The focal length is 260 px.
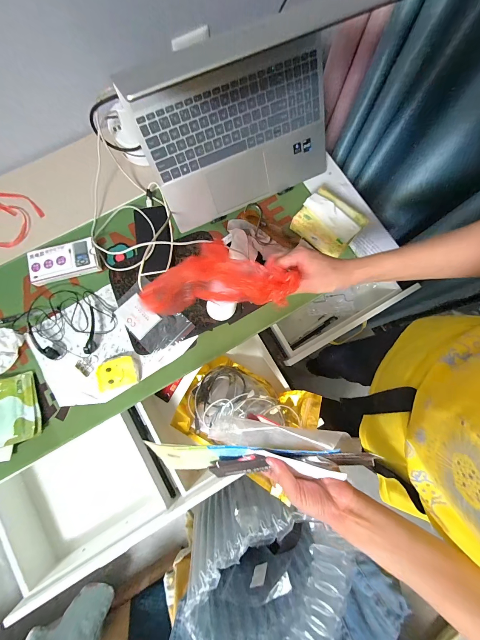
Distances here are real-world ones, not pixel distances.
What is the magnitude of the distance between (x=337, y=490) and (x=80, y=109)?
855 mm

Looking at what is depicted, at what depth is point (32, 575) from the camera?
0.510 m

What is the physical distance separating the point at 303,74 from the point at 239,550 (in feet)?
2.725

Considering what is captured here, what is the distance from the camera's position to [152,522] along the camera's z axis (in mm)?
497

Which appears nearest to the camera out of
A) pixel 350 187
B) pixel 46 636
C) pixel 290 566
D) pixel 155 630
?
pixel 290 566

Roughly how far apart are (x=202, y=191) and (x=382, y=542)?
61.0 centimetres

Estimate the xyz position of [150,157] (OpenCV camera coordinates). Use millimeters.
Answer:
(-160, -291, 467)

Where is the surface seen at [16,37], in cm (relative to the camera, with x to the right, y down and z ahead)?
(-39.1, -49.4, 45.5)

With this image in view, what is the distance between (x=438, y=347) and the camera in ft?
1.222

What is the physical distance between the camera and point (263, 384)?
564 mm

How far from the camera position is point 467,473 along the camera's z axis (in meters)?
0.212

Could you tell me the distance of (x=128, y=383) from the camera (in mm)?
498

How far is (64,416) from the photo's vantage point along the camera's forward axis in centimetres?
49.6

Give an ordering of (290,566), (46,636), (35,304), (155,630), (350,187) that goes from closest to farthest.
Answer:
(290,566)
(35,304)
(350,187)
(46,636)
(155,630)

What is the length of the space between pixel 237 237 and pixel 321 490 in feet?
1.488

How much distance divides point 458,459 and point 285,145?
57.2 cm

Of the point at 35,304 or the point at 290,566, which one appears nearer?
the point at 290,566

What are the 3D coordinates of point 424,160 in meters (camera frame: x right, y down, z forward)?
(0.404, -0.351, 0.572)

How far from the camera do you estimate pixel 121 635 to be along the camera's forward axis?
84.4 cm

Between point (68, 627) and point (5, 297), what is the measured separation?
1.080 m

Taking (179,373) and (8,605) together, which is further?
(8,605)

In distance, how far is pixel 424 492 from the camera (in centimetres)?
28.4
